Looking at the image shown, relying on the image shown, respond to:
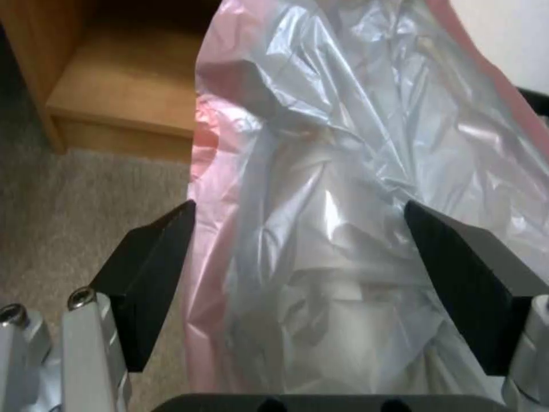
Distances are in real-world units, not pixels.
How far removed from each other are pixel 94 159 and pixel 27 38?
0.136m

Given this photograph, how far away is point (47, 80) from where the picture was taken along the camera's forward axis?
36.2 centimetres

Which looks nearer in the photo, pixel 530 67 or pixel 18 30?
pixel 18 30

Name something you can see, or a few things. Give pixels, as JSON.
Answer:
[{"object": "film", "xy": [321, 189]}]

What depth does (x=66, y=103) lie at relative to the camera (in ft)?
1.223

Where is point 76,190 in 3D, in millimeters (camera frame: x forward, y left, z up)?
(392, 282, 13)

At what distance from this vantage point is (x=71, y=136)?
40.3cm

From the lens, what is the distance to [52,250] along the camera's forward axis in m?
0.351

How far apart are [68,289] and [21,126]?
0.706 feet

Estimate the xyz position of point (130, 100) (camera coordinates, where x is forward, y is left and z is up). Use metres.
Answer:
(0.401, 0.211, 0.110)

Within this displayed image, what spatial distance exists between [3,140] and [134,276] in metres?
0.470

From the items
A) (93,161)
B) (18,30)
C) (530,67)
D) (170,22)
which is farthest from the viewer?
(530,67)

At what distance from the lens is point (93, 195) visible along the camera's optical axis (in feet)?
1.296

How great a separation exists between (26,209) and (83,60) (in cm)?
17.9

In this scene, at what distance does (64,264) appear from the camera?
0.349 meters

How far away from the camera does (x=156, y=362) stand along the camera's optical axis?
13.21 inches

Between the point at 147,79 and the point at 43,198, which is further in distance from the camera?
the point at 147,79

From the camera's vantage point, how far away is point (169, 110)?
1.346 feet
